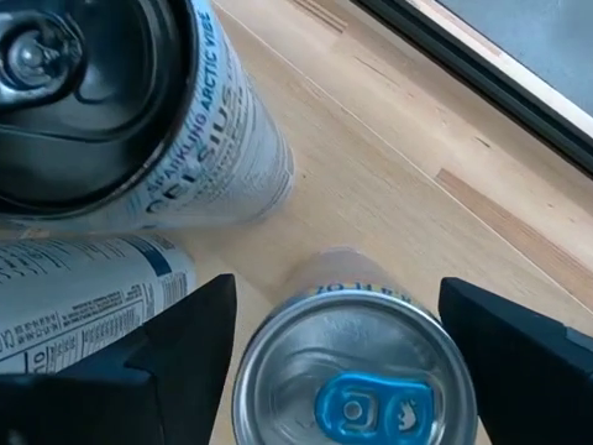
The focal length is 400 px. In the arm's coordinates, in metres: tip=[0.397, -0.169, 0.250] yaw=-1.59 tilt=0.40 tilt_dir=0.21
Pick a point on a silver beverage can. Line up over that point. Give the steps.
Silver beverage can: at (95, 115)
Spot straight below the gripper: (350, 291)
Error right in the image ≈ -0.040 m
Error up in the image ≈ 0.034 m
Image right, in the arm's axes = (cos(yaw), sin(yaw)) = (cos(-1.59), sin(-1.59)) = (-0.019, -1.000)
Image up, in the arm's axes = (-sin(yaw), cos(yaw)) = (1.000, -0.019)
Move = error right * image right + error up * image up = -0.040 * (-0.019, -1.000) + 0.034 * (1.000, -0.019) = (0.035, 0.039) m
Target = tip + move = (0.397, -0.169) + (0.035, 0.039) = (0.432, -0.130) m
Distance to move = sqrt(0.035^2 + 0.039^2) = 0.052 m
Lined up already (within 0.02 m)? 0.052 >= 0.02, so no
